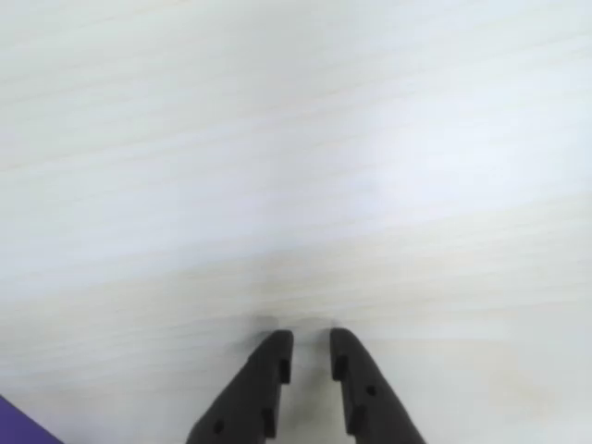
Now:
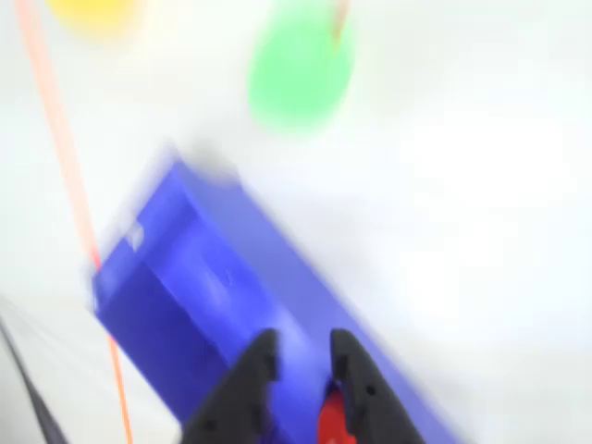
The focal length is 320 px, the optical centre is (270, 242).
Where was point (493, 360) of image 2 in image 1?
[156, 282]
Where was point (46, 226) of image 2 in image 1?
out of view
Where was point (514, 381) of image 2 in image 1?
[185, 305]
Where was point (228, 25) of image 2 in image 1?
out of view
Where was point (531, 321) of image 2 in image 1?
[189, 219]
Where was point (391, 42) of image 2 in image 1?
out of view
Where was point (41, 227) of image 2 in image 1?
out of view
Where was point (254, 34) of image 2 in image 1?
out of view
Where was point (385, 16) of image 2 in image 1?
out of view
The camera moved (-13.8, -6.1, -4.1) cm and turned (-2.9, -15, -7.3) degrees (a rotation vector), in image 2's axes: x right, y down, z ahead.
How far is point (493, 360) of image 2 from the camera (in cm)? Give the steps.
Match in image 1: (156, 282)
Lens distortion: small
Without the rotation = (156, 282) rotated by (2.9, 15, 7.3) degrees = (241, 255)
Shift in x = 241 - 493 = -252 px
Pixels from centre = 241 - 270 = -29 px
Depth = (focal length × move right - pixels from centre × move ahead) / shift = (320 × (-13.8) - (-29) × (-4.1)) / (-252) = (-4416 - 118.9) / (-252) = -4534.9 / (-252) = 18.0 cm
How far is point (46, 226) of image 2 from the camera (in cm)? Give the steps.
Match in image 1: out of view, so can't triangulate
Depth by eye ≈ 31.4 cm
